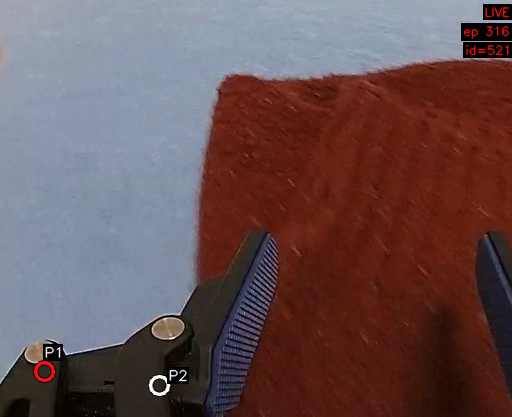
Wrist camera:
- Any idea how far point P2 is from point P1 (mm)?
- about 25 millimeters
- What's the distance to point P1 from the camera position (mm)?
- about 78 millimeters
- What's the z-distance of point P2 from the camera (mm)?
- about 74 millimeters
